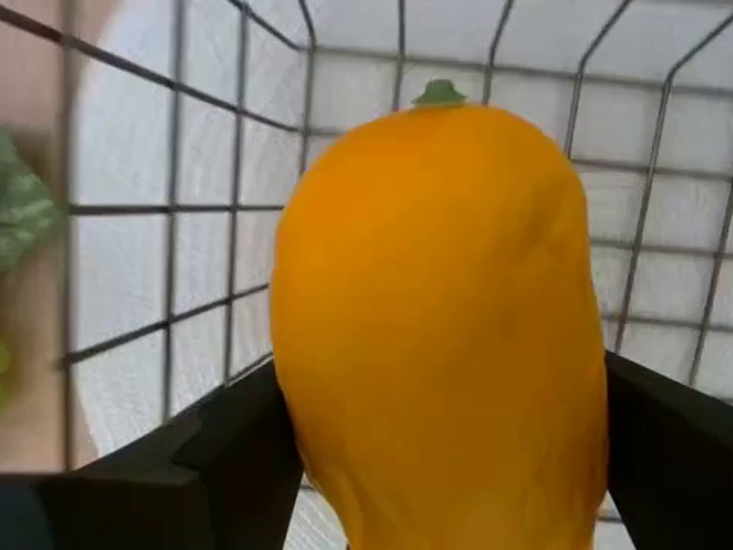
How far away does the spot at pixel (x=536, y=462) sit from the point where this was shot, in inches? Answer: around 2.9 inches
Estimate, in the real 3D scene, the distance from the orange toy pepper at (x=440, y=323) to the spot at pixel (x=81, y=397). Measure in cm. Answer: around 16.8 centimetres
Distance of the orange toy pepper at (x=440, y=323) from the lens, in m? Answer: around 0.070 metres
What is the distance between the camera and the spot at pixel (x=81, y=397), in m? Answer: around 0.187 metres
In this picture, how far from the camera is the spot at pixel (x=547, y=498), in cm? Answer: around 7.5 centimetres
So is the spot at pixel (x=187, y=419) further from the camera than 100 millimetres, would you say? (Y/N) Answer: N
